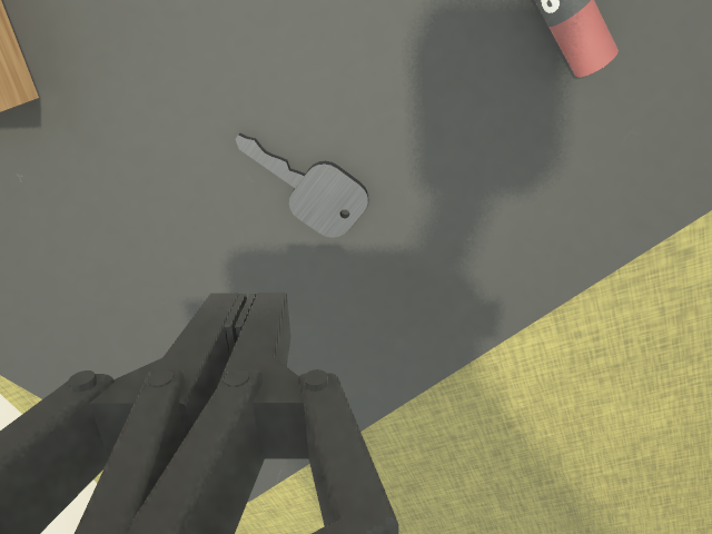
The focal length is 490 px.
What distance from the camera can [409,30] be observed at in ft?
0.538

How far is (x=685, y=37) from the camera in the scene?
0.525 ft

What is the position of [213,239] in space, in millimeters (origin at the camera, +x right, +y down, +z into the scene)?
(-60, -11, 210)

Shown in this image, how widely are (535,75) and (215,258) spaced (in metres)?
0.146

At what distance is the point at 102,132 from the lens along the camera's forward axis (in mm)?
188

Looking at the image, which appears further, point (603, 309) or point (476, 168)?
point (603, 309)

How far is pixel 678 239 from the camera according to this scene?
0.200m

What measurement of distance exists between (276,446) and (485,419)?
0.626 feet

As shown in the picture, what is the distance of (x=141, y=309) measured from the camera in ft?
0.758

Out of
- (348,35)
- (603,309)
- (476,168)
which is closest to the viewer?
(348,35)

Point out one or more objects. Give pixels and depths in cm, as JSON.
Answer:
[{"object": "key", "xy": [315, 190], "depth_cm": 19.2}]

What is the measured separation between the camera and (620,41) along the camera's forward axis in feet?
0.531

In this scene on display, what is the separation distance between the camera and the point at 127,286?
0.737ft

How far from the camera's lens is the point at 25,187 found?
0.662 feet

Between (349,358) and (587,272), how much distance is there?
0.382 ft

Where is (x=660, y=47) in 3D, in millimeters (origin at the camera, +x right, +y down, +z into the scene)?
(103, -74, 162)

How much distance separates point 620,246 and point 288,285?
5.63 inches

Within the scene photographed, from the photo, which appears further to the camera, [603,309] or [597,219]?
[603,309]
